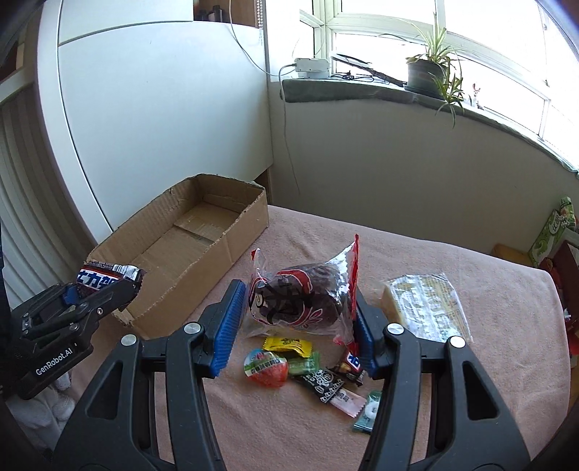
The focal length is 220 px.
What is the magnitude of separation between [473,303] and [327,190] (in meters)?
0.626

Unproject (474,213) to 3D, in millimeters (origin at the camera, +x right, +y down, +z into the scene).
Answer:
(638, -52, 581)

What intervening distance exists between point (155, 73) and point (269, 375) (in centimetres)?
50.0

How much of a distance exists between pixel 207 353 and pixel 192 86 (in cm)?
51.4

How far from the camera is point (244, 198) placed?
350 millimetres

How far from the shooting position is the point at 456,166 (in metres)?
0.535

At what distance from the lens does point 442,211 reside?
0.635m

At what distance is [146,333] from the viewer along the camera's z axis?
0.559 feet

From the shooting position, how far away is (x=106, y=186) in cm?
27.8

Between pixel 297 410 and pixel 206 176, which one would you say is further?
pixel 206 176

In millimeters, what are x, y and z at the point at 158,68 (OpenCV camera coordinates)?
(-253, -307, 286)

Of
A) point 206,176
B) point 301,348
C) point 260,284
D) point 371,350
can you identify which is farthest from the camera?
point 206,176

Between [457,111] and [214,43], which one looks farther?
[457,111]

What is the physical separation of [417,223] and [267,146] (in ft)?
1.961

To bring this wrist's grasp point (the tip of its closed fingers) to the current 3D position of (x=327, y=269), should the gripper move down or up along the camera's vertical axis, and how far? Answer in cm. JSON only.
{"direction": "up", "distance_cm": 1.8}

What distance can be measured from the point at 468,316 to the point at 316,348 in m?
0.199

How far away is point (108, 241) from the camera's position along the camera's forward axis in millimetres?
250

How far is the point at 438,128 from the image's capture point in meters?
0.501

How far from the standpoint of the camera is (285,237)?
325 millimetres

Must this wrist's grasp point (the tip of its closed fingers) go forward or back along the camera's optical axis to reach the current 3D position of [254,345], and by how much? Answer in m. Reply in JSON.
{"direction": "forward", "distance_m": 0.078}

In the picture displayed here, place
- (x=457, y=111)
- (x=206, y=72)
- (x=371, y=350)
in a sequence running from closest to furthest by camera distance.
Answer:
(x=371, y=350), (x=206, y=72), (x=457, y=111)

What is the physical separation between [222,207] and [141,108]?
9.88 inches

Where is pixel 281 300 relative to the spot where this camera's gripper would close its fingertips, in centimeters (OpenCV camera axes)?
(-0.5, -0.6, -3.7)

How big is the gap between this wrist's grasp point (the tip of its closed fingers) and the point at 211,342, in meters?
0.068

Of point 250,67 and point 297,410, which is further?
point 250,67

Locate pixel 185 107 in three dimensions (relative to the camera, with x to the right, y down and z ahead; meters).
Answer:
(-0.228, -0.261, 0.391)

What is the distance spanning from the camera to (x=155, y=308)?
172 millimetres
